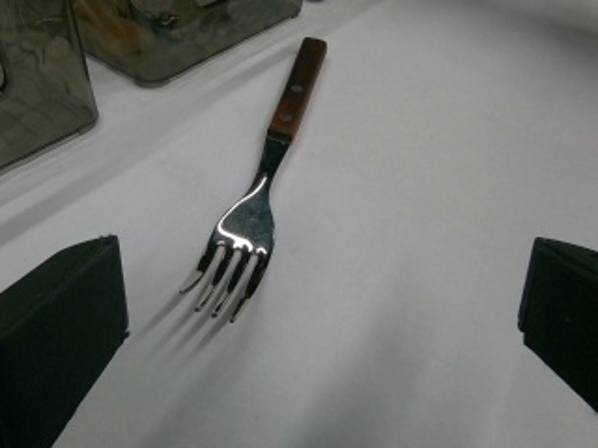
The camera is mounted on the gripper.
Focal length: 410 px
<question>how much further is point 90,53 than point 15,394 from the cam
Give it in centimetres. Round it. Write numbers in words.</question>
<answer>seventeen centimetres</answer>
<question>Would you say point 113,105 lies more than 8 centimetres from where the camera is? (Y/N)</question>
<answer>Y</answer>
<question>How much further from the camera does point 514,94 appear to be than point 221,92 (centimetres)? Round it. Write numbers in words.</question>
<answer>five centimetres</answer>
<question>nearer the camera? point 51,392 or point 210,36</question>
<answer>point 51,392</answer>
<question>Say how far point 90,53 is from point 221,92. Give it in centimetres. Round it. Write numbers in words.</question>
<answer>eight centimetres</answer>
